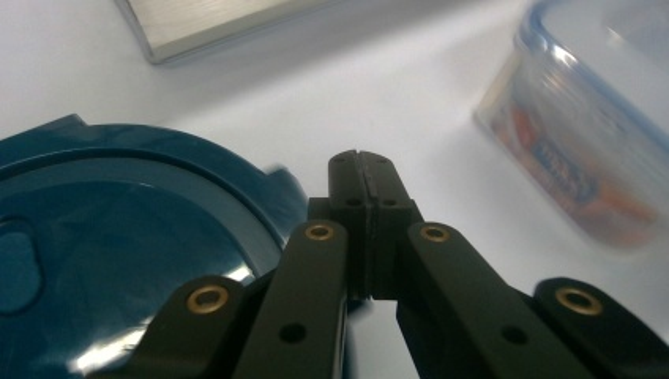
The distance between the camera and the point at <489, 174> comes out to 18.8 cm.
Between the point at <390, 338> and the point at <529, 150>, the object deeper in the scene is the point at <529, 150>.
The z-distance from the camera to the point at <188, 37> is 20.2 cm.
The point at <448, 187> sits 18.3 cm from the camera.
From where the picture was taken, the point at <216, 57> is about 20.8 cm away.
The point at <215, 81> is at a depth of 20.1 cm.
